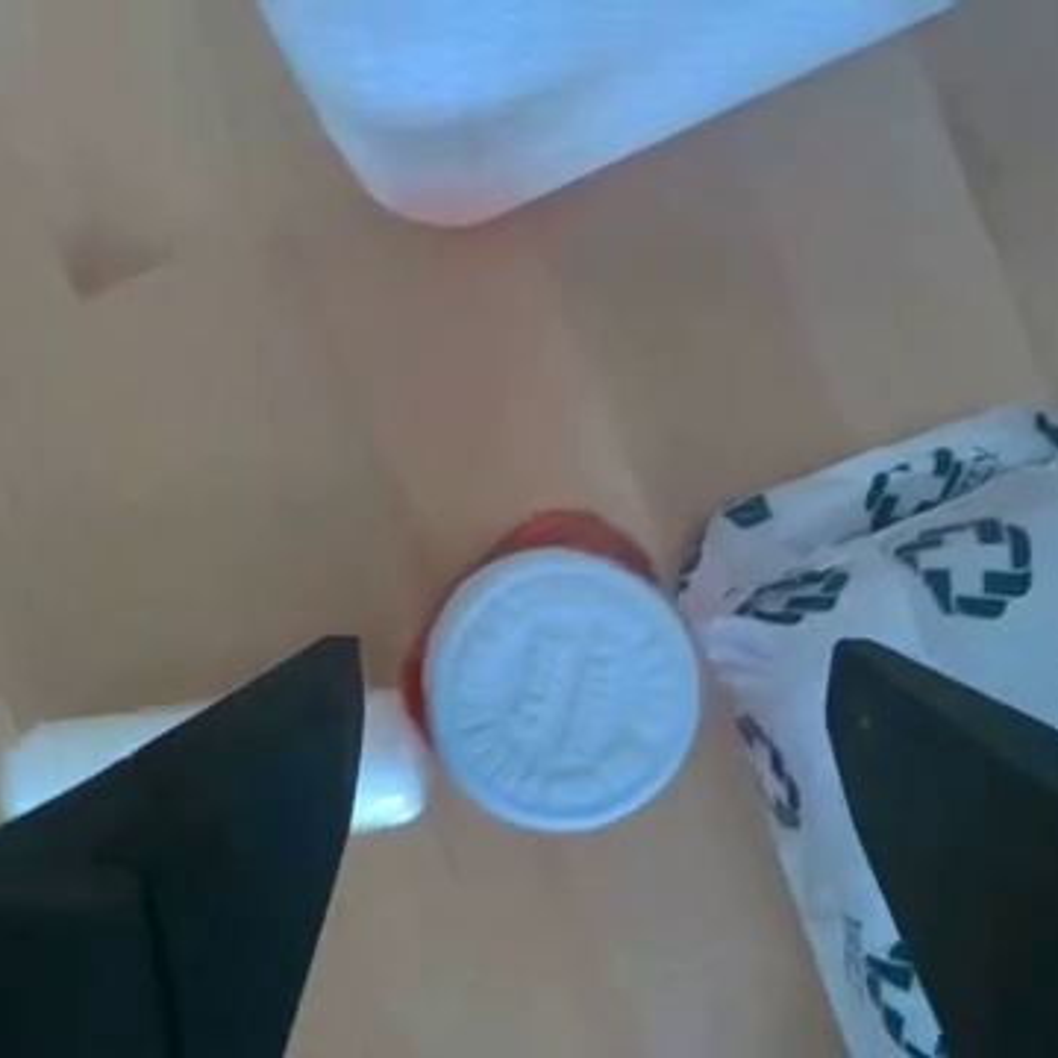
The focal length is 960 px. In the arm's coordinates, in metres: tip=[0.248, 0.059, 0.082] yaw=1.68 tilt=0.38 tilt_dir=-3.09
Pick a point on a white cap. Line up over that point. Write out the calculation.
White cap: pixel (562, 692)
Spot straight below the gripper: (604, 693)
Gap right in the image ≈ -0.005 m
Gap up in the image ≈ 0.001 m
Image right, in the arm's axes = (cos(yaw), sin(yaw)) = (cos(1.68), sin(1.68)) = (-0.109, 0.994)
Image up, in the arm's axes = (-sin(yaw), cos(yaw)) = (-0.994, -0.109)
Move = gap right × image right + gap up × image up = -0.005 × (-0.109, 0.994) + 0.001 × (-0.994, -0.109) = (0.000, -0.005) m
Target = tip + move = (0.248, 0.059) + (0.000, -0.005) = (0.248, 0.054) m
Length of the move = √(0.000² + (-0.005)²) = 0.005 m
Lined up before the move (within 0.02 m)? 0.005 < 0.02, so yes
